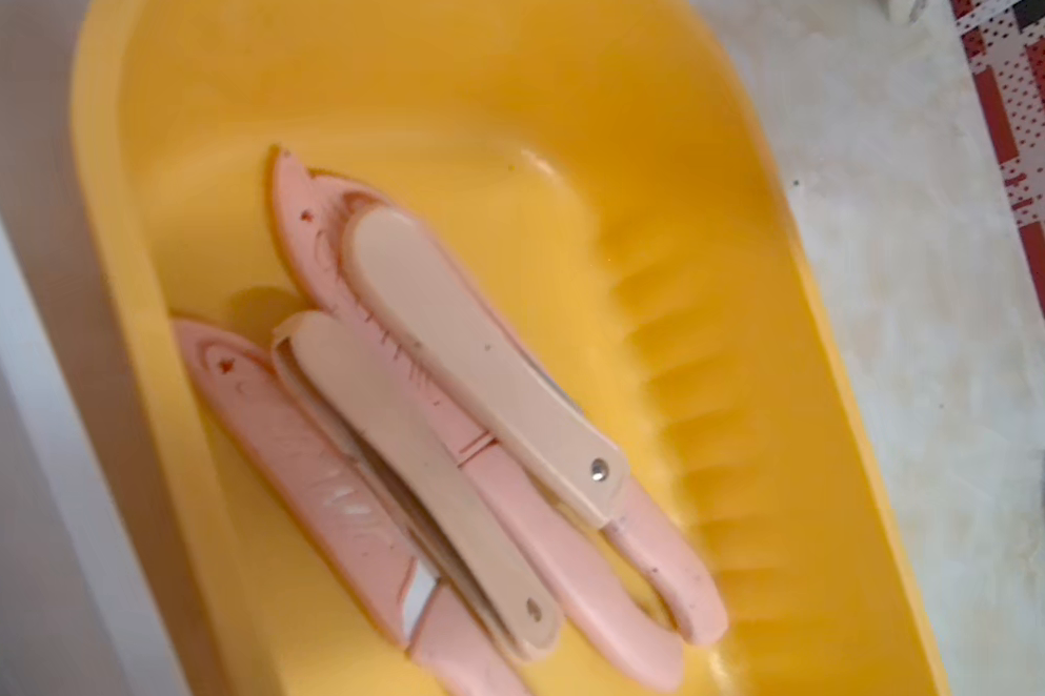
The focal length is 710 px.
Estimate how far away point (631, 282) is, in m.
0.22
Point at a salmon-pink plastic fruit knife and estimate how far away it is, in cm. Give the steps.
Location: (414, 607)
Edges: (374, 626), (440, 577)
Span in the image = sqrt((440 - 374)^2 + (626 - 577)^2) = 82 px
True span ≈ 2.0 cm
Distance = focal length * true span / span in the image = 710 * 2.0 / 82 = 17.3 cm
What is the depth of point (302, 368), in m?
0.17
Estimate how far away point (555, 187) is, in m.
0.23
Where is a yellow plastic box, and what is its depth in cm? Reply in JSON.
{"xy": [469, 60], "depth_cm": 18.5}
